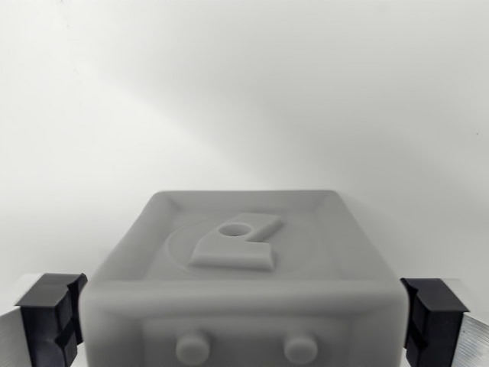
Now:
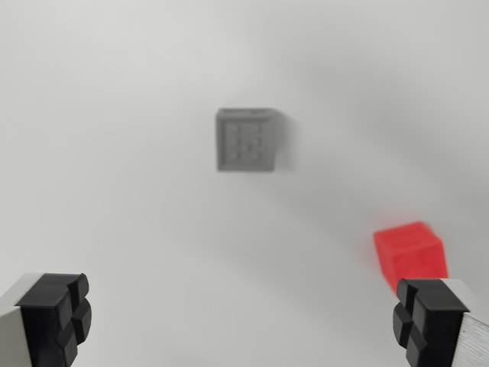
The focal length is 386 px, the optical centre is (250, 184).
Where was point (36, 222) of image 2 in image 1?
out of view
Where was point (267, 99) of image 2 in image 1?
[321, 160]
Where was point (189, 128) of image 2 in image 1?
[56, 251]
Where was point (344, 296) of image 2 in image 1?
out of view
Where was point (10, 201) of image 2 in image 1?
out of view
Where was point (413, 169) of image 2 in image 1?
out of view
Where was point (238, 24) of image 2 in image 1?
out of view
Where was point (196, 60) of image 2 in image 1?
[61, 17]
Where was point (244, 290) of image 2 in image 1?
out of view
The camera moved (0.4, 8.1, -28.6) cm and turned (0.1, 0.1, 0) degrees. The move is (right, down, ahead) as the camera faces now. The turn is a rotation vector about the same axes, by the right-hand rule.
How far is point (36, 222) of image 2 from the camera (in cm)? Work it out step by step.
Same point in image 1: out of view, so can't triangulate
Depth by eye ~ 43.8 cm
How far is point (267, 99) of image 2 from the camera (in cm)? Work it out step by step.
Same point in image 1: (321, 160)
Lens distortion: small
Corrected for the turn = (321, 160) rotated by (-0.1, -0.1, 0) degrees = (320, 161)
Disparity in y = 161 - 99 = 62 px
Pixels from centre = 161 - 184 = -23 px
Depth = (focal length * move down - pixels from centre * move ahead) / disparity = (386 * 8.1 - (-23) * (-28.6)) / 62 = (3126.6 - 657.8) / 62 = 2468.8 / 62 = 39.8 cm
